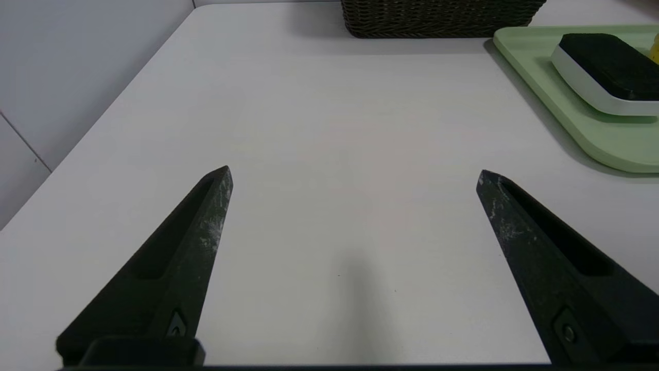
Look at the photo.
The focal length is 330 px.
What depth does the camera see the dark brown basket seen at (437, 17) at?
approx. 40.7 centimeters
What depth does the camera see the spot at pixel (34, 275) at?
approx. 19.6 centimeters
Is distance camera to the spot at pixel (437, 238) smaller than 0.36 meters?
yes
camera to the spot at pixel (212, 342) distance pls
approx. 16.6 centimeters
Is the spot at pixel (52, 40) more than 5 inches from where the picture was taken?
yes
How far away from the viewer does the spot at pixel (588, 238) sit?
approx. 20.6 centimeters
